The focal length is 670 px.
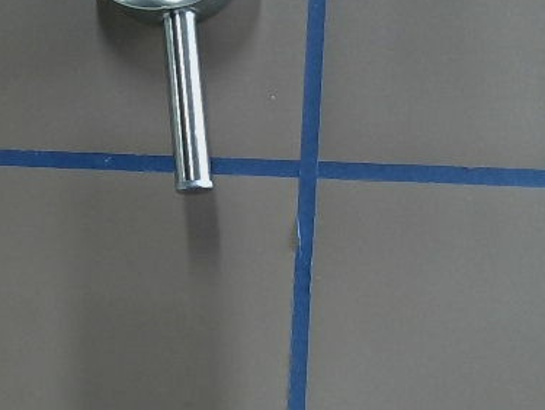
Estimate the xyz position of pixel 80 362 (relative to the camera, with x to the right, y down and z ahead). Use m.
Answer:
(-0.112, 0.092, 0.387)

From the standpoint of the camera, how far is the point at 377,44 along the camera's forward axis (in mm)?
390

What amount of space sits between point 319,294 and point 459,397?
9.6 cm

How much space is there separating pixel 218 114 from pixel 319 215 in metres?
0.083

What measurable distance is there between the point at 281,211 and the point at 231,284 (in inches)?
2.00

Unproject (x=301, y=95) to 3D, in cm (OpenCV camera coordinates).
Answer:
(1.7, -6.3, 39.0)

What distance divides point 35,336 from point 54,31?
0.598 ft

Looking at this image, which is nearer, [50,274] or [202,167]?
[202,167]

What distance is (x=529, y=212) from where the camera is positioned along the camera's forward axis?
383mm

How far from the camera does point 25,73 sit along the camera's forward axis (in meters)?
0.396

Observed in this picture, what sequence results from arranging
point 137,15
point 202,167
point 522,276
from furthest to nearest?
1. point 522,276
2. point 137,15
3. point 202,167

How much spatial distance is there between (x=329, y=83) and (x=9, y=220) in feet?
0.672

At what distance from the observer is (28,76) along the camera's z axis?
39.6cm

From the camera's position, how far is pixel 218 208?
389mm

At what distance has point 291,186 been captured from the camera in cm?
38.8

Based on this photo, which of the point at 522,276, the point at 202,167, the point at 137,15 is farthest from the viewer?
the point at 522,276

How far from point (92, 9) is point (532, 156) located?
268 mm

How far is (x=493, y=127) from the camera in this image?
0.386 m

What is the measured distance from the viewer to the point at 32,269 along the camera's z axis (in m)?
0.391

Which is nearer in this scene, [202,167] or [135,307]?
[202,167]

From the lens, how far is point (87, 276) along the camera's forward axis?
1.277 feet

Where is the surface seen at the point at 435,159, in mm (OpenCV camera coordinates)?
(92, -26, 386)
